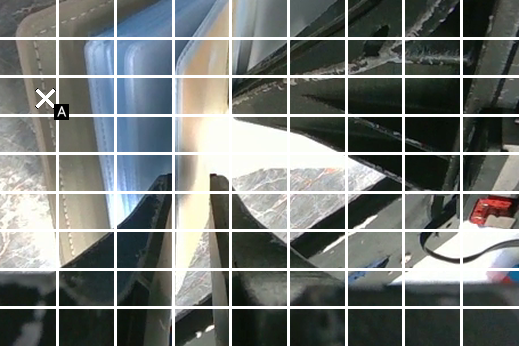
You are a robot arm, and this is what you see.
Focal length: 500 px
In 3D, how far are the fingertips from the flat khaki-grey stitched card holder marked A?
Approximately 0.054 m

